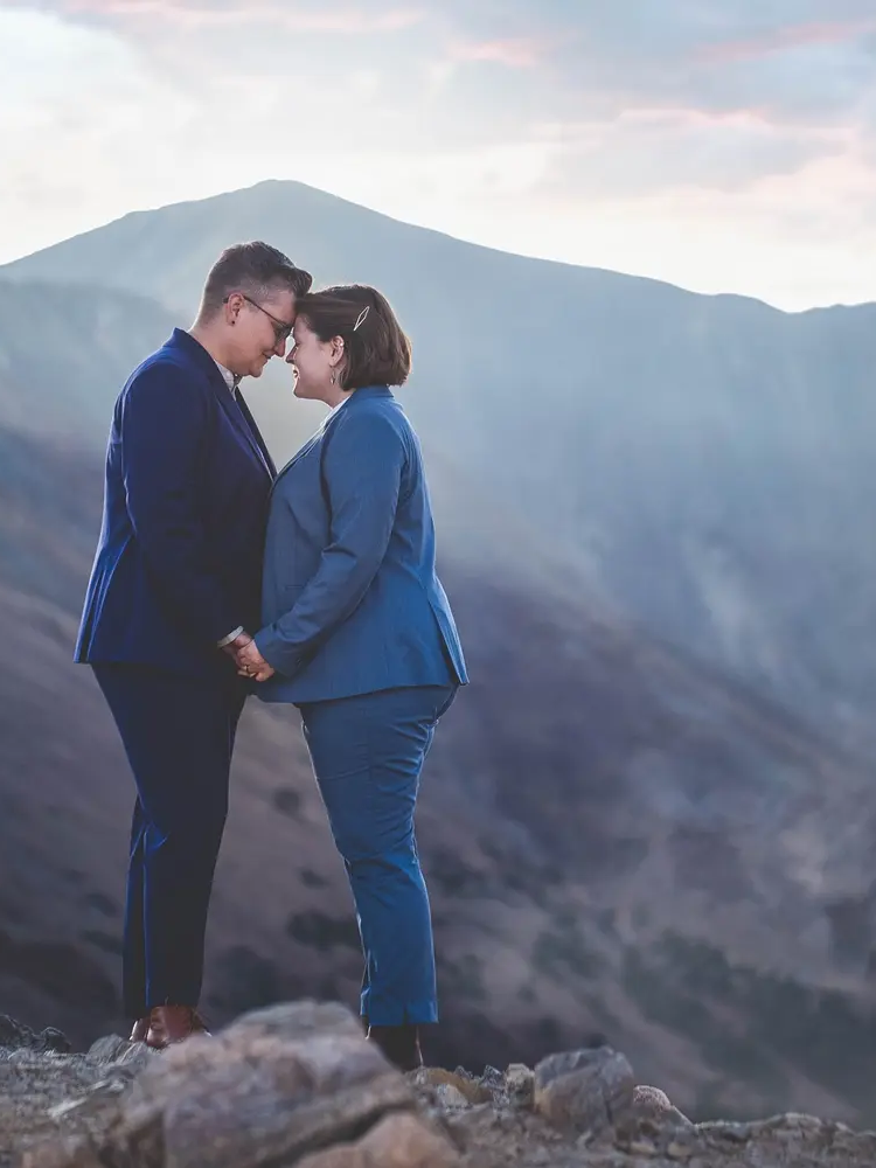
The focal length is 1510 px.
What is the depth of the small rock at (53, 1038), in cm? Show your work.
Edge pixels: (41, 1045), (71, 1045)
Real size: about 9.5 cm
Size in pixels = 71 - 41 = 30 px
Depth = focal length * real size / size in pixels = 1510 * 9.5 / 30 = 478.2 cm
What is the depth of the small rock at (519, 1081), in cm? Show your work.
Edge pixels: (519, 1063), (519, 1104)
Real size: about 8.1 cm
Size in pixels = 1104 - 1063 = 41 px
Depth = focal length * real size / size in pixels = 1510 * 8.1 / 41 = 298.3 cm
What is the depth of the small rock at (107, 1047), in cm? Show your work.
Edge pixels: (91, 1062), (121, 1036)
Real size: about 9.3 cm
Size in pixels = sqrt((121 - 91)^2 + (1062 - 1036)^2) = 40 px
Depth = focal length * real size / size in pixels = 1510 * 9.3 / 40 = 351.1 cm
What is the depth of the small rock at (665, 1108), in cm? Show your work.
Edge pixels: (633, 1103), (693, 1124)
Real size: about 11.7 cm
Size in pixels = sqrt((693 - 633)^2 + (1124 - 1103)^2) = 64 px
Depth = focal length * real size / size in pixels = 1510 * 11.7 / 64 = 276.0 cm
